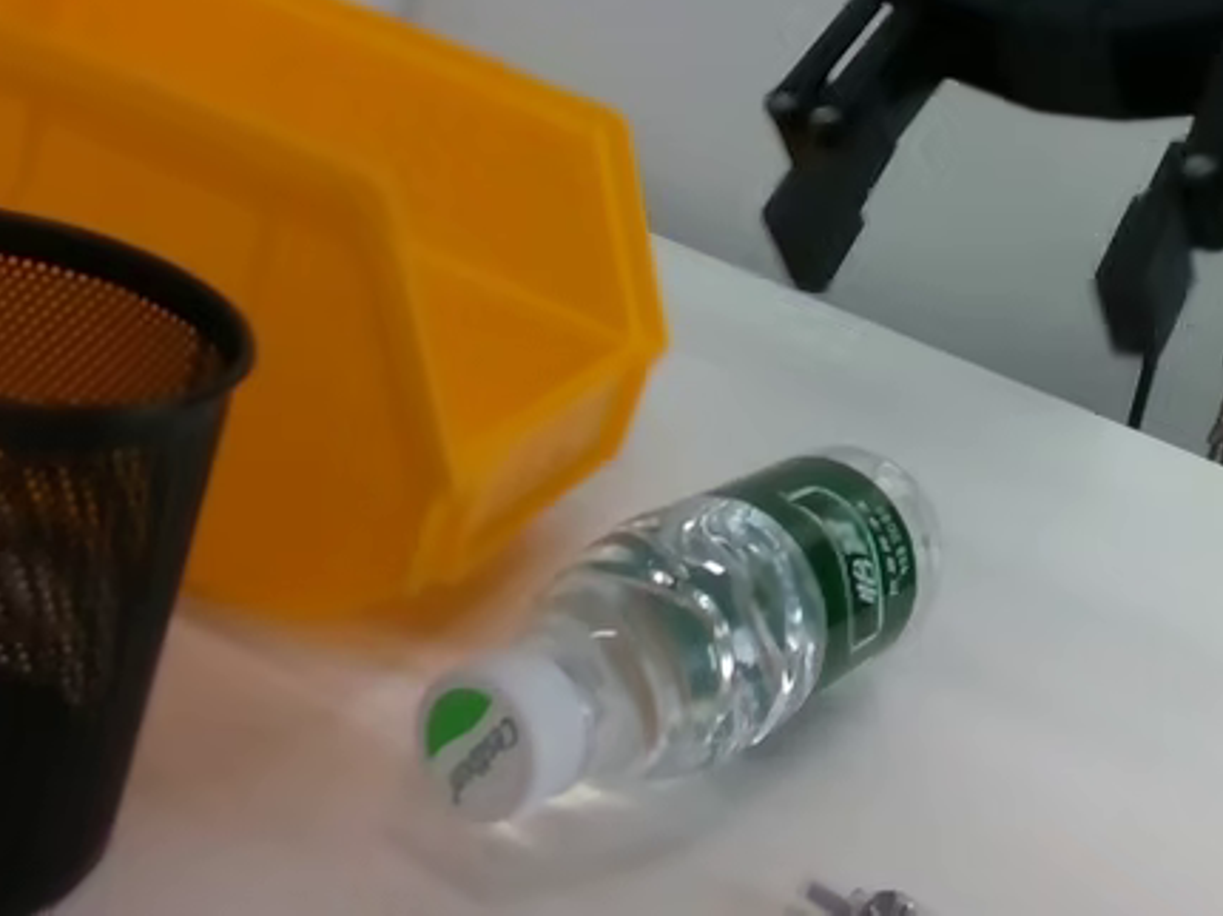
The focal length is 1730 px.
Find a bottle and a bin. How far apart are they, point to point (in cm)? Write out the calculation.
Bottle: pixel (681, 647), depth ≈ 37.8 cm
Bin: pixel (297, 320), depth ≈ 38.5 cm
Offset across the image ≈ 11.1 cm
Depth offset = 38.5 - 37.8 = 0.7 cm
Distance = sqrt(offset across the image^2 + depth offset^2) = sqrt(11.1^2 + 0.7^2) = 11.1 cm
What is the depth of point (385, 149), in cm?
50.9
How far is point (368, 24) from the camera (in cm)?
50.5
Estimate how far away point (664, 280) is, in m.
0.761
